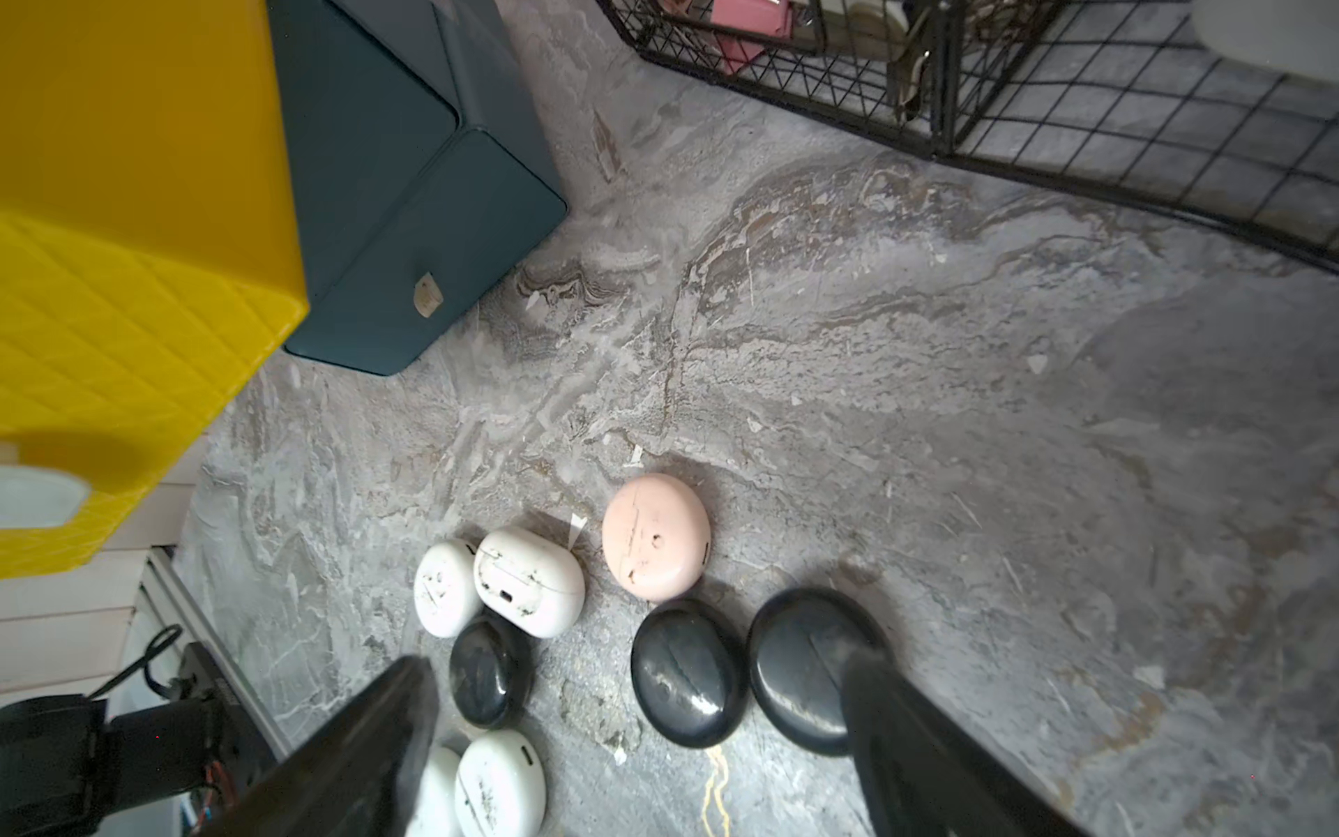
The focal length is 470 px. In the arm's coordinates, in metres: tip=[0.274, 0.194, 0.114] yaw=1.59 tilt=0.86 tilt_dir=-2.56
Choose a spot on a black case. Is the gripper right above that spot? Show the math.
Black case: at (804, 667)
Where the gripper would land: (772, 619)
Offset right in the image: about 0.010 m
Offset up in the image: about -0.013 m
Image right, in the arm's axes = (cos(yaw), sin(yaw)) = (cos(1.59), sin(1.59)) = (-0.019, 1.000)
Image up, in the arm's axes = (-sin(yaw), cos(yaw)) = (-1.000, -0.019)
Move = offset right * image right + offset up * image up = 0.010 * (-0.019, 1.000) + (-0.013) * (-1.000, -0.019) = (0.013, 0.010) m
Target = tip + move = (0.274, 0.194) + (0.013, 0.010) = (0.287, 0.204) m
Length of the move = sqrt(0.013^2 + 0.010^2) = 0.016 m
Lined up (within 0.02 m)? 0.016 < 0.02, so yes
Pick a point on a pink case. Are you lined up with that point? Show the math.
Pink case: at (655, 536)
Where the gripper would land: (772, 619)
Offset right in the image: about -0.048 m
Offset up in the image: about 0.026 m
Image right, in the arm's axes = (cos(yaw), sin(yaw)) = (cos(1.59), sin(1.59)) = (-0.019, 1.000)
Image up, in the arm's axes = (-sin(yaw), cos(yaw)) = (-1.000, -0.019)
Move = offset right * image right + offset up * image up = -0.048 * (-0.019, 1.000) + 0.026 * (-1.000, -0.019) = (-0.025, -0.048) m
Target = tip + move = (0.274, 0.194) + (-0.025, -0.048) = (0.249, 0.146) m
Length of the move = sqrt((-0.025)^2 + (-0.048)^2) = 0.054 m
Lined up (within 0.02 m)? 0.054 >= 0.02, so no
